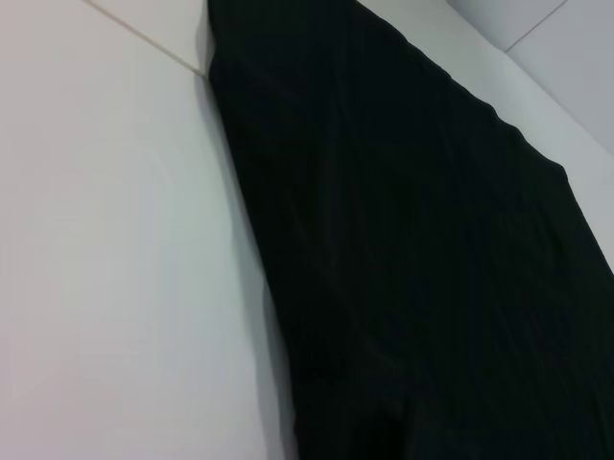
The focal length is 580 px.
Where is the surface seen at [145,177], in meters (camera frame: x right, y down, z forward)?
(-0.063, -0.023, 0.237)

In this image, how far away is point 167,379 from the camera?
191 mm

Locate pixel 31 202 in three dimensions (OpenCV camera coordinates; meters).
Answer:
(-0.089, -0.010, 0.194)

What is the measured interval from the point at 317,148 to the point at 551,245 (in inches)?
11.64

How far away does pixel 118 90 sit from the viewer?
256 millimetres

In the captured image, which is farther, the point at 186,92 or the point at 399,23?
the point at 399,23

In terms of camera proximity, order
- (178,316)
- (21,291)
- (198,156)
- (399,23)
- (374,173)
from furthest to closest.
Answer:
1. (399,23)
2. (374,173)
3. (198,156)
4. (178,316)
5. (21,291)

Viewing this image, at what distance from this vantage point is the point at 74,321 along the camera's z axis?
0.18 meters

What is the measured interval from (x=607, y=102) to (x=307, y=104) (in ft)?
2.72

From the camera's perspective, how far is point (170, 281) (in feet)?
0.70

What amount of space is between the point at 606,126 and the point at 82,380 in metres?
1.07

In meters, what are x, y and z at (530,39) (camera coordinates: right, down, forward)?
(0.356, -0.301, 0.915)

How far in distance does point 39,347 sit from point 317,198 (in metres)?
0.17

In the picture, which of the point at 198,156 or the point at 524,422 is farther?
the point at 524,422

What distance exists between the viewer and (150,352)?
192 mm

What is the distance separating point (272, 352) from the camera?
23.0 centimetres

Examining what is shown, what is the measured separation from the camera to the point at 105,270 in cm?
19.9

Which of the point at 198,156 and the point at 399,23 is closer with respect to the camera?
the point at 198,156

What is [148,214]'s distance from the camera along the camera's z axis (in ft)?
0.74

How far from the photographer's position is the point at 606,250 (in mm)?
676

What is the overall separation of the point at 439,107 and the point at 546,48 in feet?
1.63

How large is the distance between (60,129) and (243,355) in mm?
109

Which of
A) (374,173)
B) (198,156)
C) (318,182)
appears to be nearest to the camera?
(198,156)
